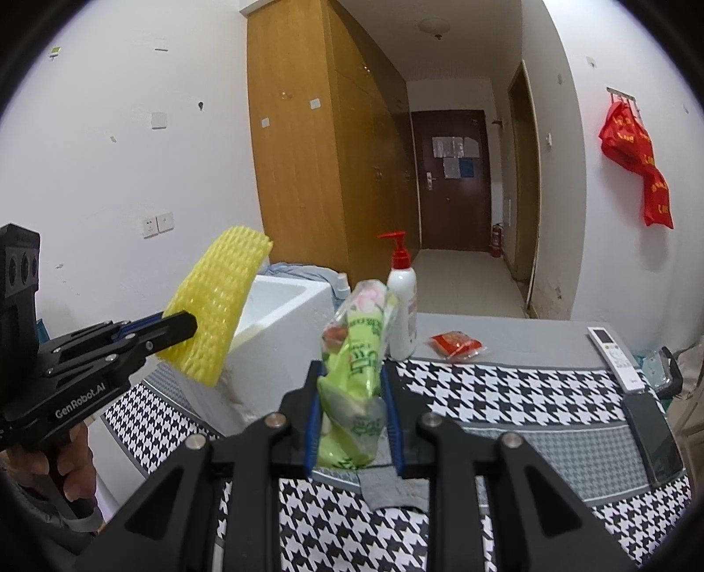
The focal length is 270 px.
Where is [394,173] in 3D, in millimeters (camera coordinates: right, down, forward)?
(396, -1205, 2368)

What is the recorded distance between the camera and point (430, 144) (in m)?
3.168

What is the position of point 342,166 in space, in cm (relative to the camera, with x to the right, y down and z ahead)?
(-5.8, -72.8, 135.9)

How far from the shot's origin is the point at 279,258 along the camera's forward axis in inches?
67.91

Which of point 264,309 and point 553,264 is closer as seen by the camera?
point 264,309

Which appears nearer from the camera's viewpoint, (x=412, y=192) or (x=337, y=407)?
(x=337, y=407)

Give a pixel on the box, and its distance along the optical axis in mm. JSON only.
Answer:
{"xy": [282, 321], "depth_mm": 252}

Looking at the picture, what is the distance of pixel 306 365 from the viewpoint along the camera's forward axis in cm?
29.2

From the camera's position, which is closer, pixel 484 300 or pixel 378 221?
pixel 378 221

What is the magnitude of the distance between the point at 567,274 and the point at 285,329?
4.914ft

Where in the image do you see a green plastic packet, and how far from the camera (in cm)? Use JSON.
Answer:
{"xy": [356, 374], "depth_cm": 8.9}

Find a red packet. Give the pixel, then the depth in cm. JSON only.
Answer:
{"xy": [456, 342], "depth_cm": 40.5}

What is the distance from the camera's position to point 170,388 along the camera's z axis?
0.388m

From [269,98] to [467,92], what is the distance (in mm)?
2944

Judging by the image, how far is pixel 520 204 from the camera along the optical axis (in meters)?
2.159

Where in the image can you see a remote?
[614, 352]

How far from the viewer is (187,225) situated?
112.5cm

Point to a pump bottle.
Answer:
(402,299)

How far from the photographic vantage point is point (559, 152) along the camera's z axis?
1.021 meters

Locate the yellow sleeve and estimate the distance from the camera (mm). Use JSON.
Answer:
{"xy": [215, 303], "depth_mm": 163}

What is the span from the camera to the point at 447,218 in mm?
3512

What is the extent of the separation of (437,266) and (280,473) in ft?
10.613

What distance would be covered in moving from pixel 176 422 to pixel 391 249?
7.398 feet
